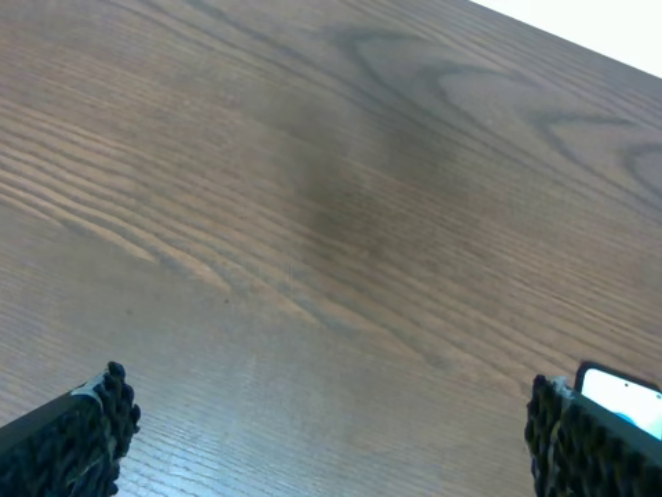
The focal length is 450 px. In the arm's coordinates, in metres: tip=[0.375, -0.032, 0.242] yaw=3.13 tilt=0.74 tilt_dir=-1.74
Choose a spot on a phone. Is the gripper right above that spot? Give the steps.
Phone: at (632, 398)
Spot straight below the gripper: (284, 385)
Gap right in the image ≈ 0.276 m
Gap up in the image ≈ -0.009 m
Image right, in the arm's axes = (cos(yaw), sin(yaw)) = (cos(3.13), sin(3.13)) = (-1.000, 0.012)
Image up, in the arm's axes = (-sin(yaw), cos(yaw)) = (-0.012, -1.000)
Move = gap right · image right + gap up · image up = 0.276 · (-1.000, 0.012) + (-0.009) · (-0.012, -1.000) = (-0.276, 0.012) m
Target = tip + move = (0.375, -0.032) + (-0.276, 0.012) = (0.099, -0.020) m
Distance to move = √((-0.276)² + 0.012²) = 0.276 m
Lined up (within 0.02 m)? 0.276 ≥ 0.02, so no
